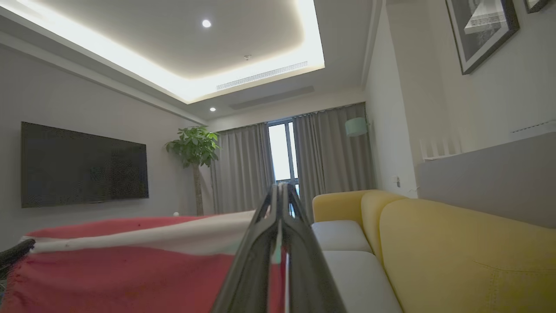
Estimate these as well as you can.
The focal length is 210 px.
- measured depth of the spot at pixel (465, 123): 1.27 m
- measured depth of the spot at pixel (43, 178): 1.75 m
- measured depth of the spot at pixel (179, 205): 3.36 m
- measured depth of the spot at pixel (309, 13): 2.12 m
